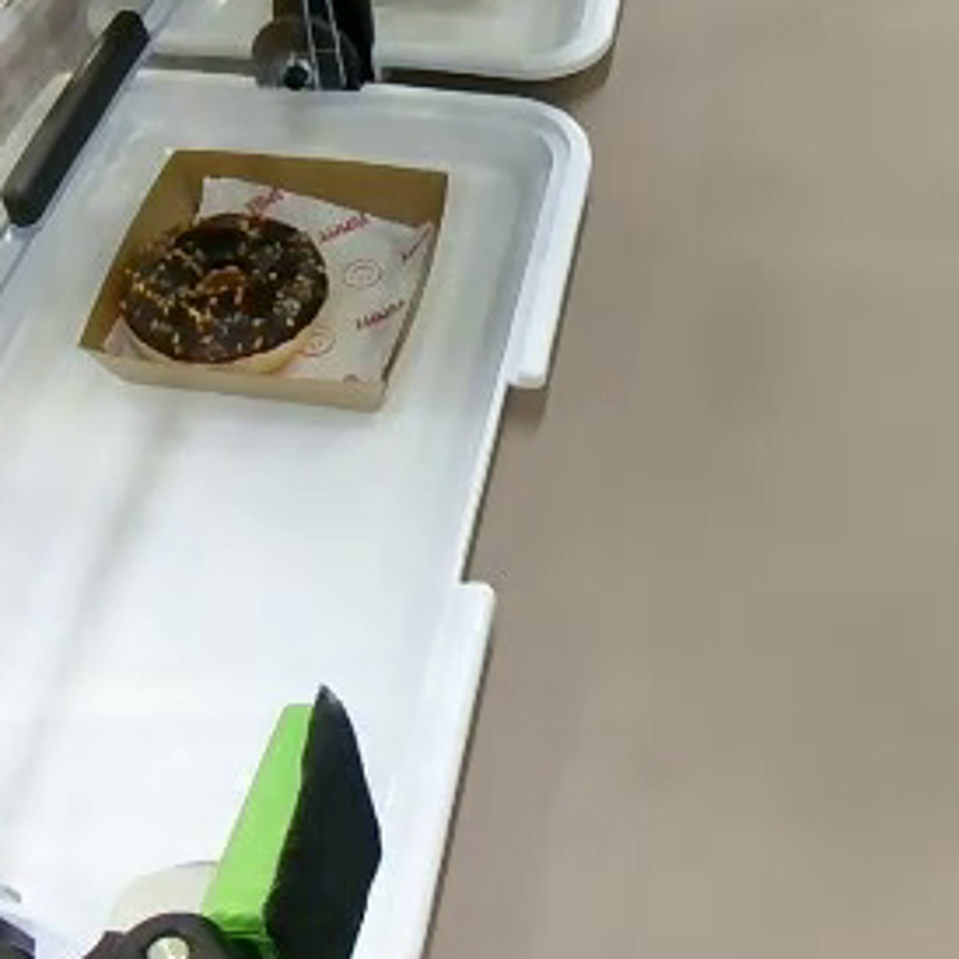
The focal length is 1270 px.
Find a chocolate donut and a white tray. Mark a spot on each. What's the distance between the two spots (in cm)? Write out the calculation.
Chocolate donut: at (225, 288), depth ≈ 55.1 cm
White tray: at (99, 575), depth ≈ 48.4 cm
Difference across the image ≈ 12.4 cm
Depth difference = 55.1 - 48.4 = 6.7 cm
Distance = √(difference across the image² + depth difference²) = √(12.4² + 6.7²) = 14.1 cm
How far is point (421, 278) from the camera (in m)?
0.583
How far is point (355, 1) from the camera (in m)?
0.632
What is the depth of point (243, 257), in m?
0.563
